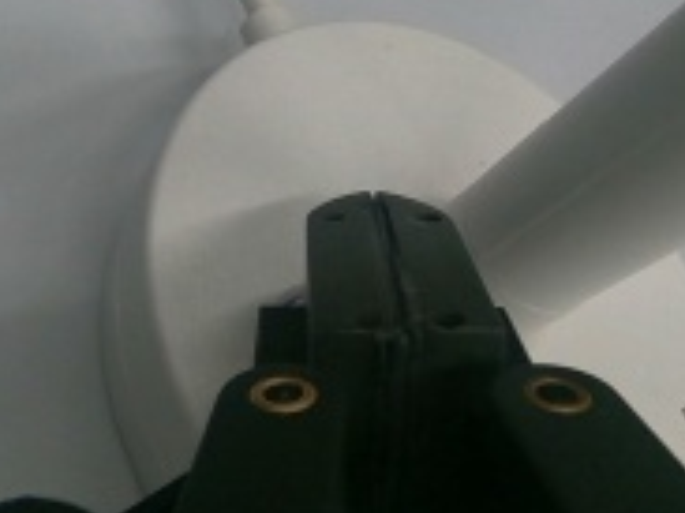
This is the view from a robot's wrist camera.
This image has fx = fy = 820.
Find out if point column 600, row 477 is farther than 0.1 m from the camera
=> nope
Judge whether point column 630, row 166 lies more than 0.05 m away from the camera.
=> yep
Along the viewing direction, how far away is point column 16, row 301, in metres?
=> about 0.124 m
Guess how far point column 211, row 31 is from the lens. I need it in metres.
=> about 0.163 m
